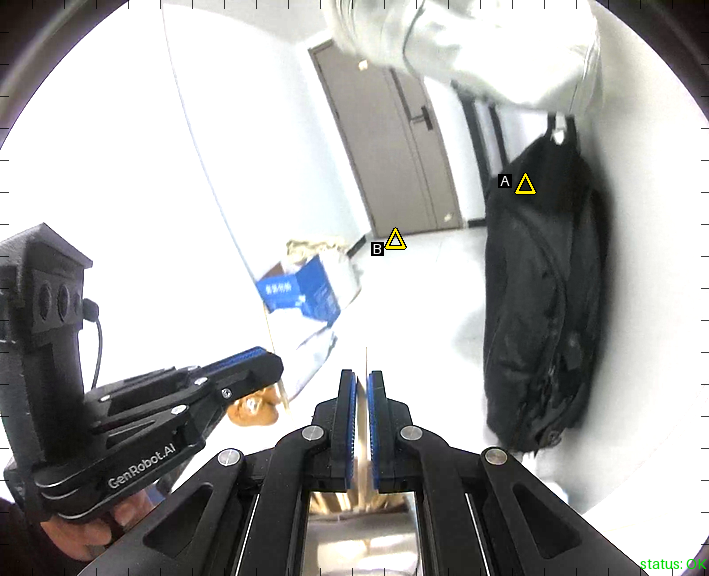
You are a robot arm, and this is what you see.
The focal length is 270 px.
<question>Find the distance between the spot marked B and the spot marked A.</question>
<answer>7 ft</answer>
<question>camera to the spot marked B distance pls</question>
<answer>8 ft</answer>
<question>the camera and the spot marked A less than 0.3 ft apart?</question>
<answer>No</answer>
